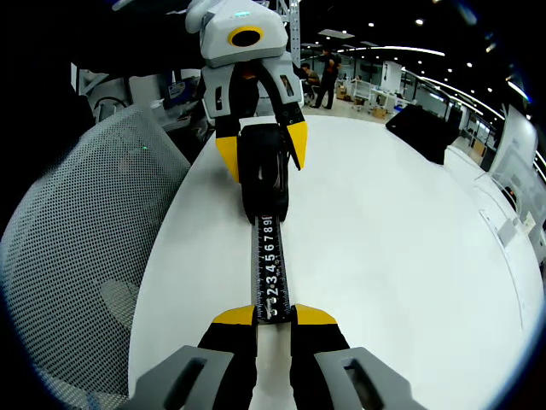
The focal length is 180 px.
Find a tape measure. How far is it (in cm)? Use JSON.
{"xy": [271, 286], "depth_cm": 12.6}
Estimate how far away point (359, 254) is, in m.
0.155
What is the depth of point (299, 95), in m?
0.146
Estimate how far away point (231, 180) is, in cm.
23.9
